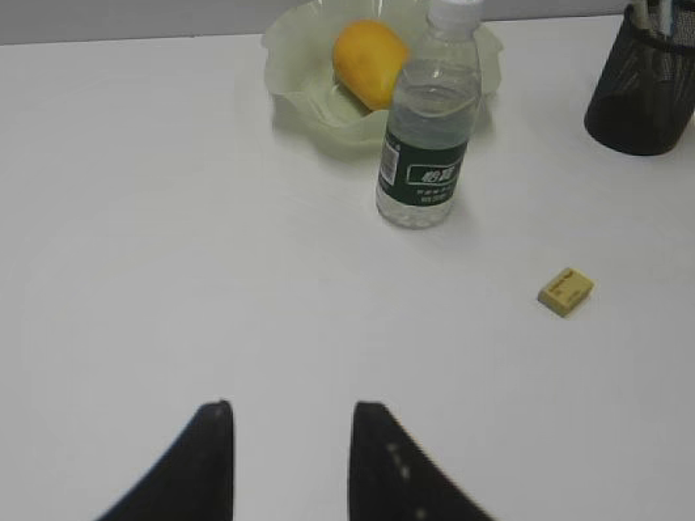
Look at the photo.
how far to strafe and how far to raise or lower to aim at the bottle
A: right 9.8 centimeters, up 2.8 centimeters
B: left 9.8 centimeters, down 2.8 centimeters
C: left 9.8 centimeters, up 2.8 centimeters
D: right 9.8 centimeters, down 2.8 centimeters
A
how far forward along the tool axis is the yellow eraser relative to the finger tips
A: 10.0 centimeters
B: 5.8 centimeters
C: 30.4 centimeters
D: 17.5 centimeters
C
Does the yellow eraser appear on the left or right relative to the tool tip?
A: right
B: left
A
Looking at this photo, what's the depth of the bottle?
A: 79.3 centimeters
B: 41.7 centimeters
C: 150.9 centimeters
B
